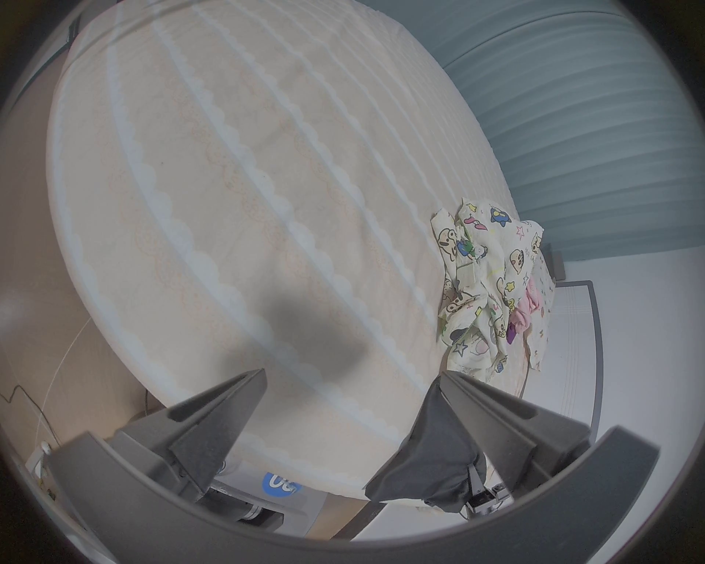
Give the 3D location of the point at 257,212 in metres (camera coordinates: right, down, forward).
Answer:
(-0.073, -0.054, 0.134)

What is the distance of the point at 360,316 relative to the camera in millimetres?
183

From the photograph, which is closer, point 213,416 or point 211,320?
point 213,416

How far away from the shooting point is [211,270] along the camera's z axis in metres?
0.114

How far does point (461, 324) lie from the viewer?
23.0cm

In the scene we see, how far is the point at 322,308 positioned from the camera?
161 mm

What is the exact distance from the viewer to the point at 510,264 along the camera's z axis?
0.284m

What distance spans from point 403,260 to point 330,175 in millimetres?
126

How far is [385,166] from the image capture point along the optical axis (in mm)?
221

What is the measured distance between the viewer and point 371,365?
186 mm

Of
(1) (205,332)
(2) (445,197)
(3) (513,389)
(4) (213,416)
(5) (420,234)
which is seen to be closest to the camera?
(4) (213,416)

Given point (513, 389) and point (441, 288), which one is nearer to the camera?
point (441, 288)

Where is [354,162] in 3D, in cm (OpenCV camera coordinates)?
(0.4, -13.4, 19.3)

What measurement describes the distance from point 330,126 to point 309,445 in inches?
12.90

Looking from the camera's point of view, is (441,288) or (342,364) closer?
(342,364)

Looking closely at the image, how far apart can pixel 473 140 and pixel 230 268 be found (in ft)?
2.768

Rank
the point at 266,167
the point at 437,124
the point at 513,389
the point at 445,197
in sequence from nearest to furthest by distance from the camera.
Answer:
the point at 266,167 → the point at 445,197 → the point at 437,124 → the point at 513,389

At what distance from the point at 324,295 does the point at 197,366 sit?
11.2 cm

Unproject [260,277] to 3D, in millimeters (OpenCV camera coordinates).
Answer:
(-67, -3, 133)

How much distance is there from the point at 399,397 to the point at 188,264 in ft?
0.818

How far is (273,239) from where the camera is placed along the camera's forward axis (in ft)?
0.461

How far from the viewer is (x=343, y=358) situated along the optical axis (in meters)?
0.168

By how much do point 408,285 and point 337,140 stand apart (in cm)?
18.8
